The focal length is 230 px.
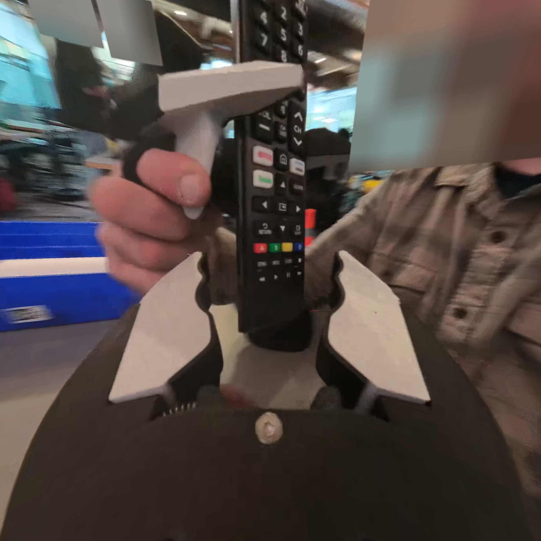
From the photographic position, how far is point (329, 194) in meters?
2.407

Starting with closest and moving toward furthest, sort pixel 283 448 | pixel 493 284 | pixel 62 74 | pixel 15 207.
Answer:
pixel 283 448
pixel 493 284
pixel 62 74
pixel 15 207

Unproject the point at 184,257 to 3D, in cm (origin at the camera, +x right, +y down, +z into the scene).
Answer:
(-5.3, -0.8, 14.2)

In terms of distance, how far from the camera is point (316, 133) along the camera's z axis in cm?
12.3

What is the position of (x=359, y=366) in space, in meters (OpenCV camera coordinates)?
(0.026, 0.028, 0.065)

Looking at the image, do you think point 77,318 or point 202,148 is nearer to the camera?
point 202,148

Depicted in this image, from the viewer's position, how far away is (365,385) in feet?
0.201

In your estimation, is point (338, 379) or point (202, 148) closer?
point (338, 379)

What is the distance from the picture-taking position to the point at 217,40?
4.375 meters

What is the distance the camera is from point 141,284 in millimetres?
146

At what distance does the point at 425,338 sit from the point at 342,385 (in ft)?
0.105

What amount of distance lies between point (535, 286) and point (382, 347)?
24.5 cm

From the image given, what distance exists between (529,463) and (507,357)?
0.081 meters

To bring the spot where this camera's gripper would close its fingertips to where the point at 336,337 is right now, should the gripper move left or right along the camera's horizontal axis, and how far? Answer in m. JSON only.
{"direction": "right", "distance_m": 0.021}

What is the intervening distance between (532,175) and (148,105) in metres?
0.360

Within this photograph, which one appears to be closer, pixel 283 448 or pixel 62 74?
pixel 283 448

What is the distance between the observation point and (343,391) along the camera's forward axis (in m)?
0.068

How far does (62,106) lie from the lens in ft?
5.619

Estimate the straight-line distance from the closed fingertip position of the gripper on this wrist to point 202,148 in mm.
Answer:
68

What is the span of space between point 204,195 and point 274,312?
0.066m

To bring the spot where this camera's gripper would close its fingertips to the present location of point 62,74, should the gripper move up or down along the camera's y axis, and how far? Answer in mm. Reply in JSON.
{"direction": "up", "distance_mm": 1398}

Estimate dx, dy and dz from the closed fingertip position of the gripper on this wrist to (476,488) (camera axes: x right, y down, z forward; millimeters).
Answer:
(40, 53, -99)

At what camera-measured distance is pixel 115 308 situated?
0.380 m

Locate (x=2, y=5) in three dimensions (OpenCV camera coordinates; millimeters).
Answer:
(-4278, -4233, 3626)

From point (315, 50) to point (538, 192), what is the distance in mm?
4983

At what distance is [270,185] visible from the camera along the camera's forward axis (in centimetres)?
10.7

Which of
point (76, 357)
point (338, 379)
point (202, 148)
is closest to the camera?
point (338, 379)
